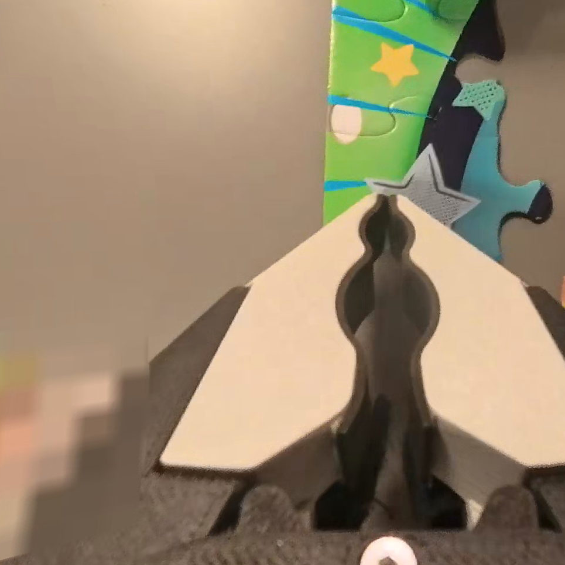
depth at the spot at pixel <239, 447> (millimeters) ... 71
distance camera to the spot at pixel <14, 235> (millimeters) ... 174
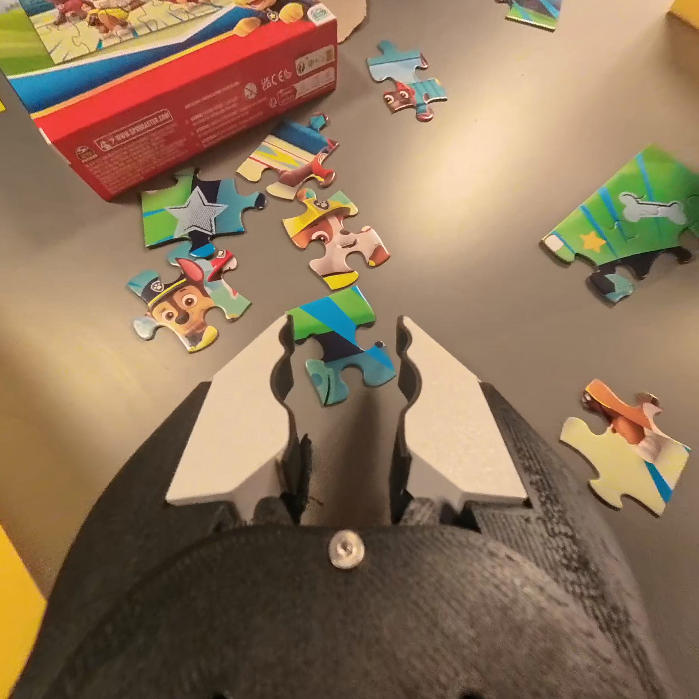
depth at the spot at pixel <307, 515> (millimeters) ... 143
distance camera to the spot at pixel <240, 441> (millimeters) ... 74
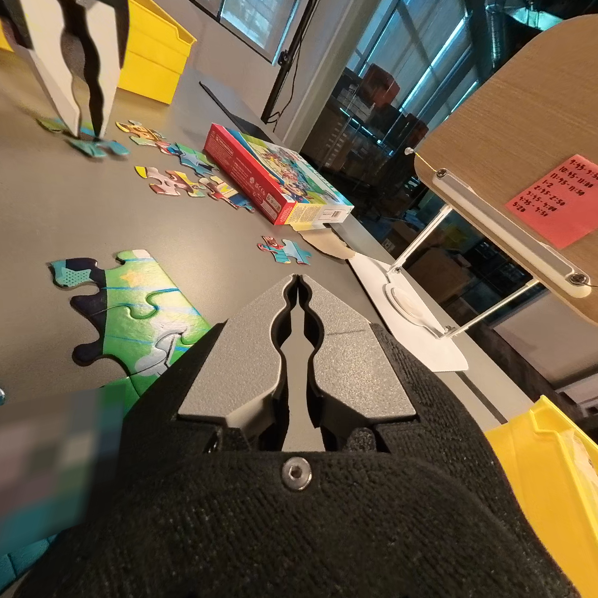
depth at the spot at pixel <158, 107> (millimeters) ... 400
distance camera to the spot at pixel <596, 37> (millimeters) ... 282
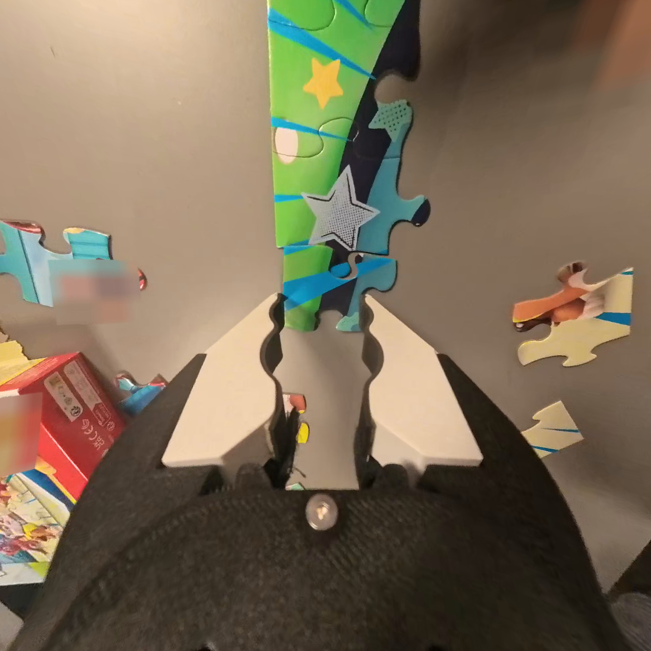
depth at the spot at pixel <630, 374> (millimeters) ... 172
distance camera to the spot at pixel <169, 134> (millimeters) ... 123
